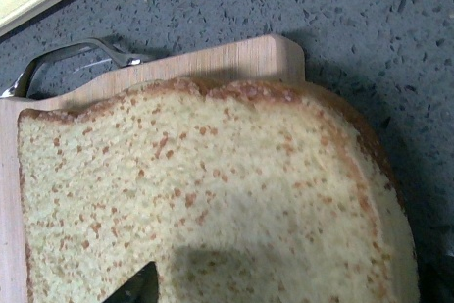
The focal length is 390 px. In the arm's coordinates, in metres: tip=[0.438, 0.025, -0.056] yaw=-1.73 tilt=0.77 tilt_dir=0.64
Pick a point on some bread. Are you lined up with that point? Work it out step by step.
Bread: pixel (255, 189)
Going straight down, the gripper lands at: (281, 272)
Error right in the picture ≈ -0.002 m
Error up in the picture ≈ 0.021 m
Picture right, in the arm's axes = (cos(yaw), sin(yaw)) = (cos(-1.73), sin(-1.73)) = (-0.159, -0.987)
Picture up, in the arm's axes = (-sin(yaw), cos(yaw)) = (0.987, -0.159)
Move = error right × picture right + error up × picture up = -0.002 × (-0.159, -0.987) + 0.021 × (0.987, -0.159) = (0.021, -0.001) m
Goal = tip + move = (0.438, 0.025) + (0.021, -0.001) = (0.459, 0.024) m
Distance to move = √(0.021² + (-0.001)²) = 0.021 m
Lined up (within 0.02 m)? 0.021 ≥ 0.02, so no
